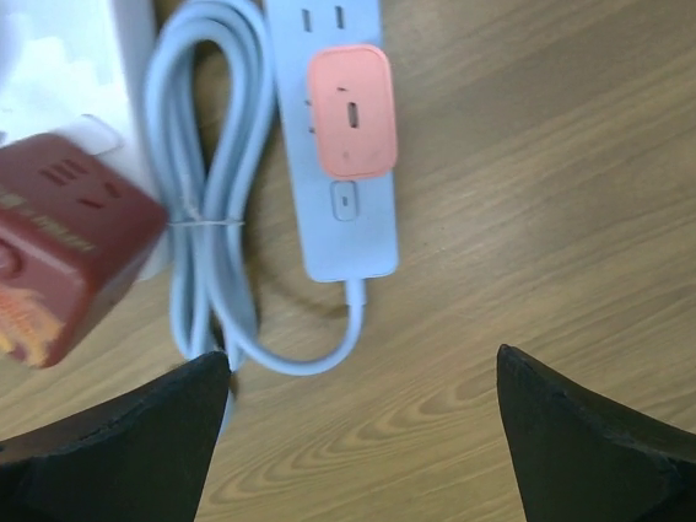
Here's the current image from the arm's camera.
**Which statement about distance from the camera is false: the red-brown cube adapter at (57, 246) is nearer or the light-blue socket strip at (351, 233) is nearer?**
the light-blue socket strip is nearer

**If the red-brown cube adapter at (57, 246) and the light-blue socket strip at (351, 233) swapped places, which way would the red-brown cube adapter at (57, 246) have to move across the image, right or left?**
right

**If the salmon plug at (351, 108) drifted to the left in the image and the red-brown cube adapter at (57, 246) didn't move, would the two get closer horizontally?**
yes

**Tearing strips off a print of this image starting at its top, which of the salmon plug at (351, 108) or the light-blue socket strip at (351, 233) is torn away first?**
the salmon plug

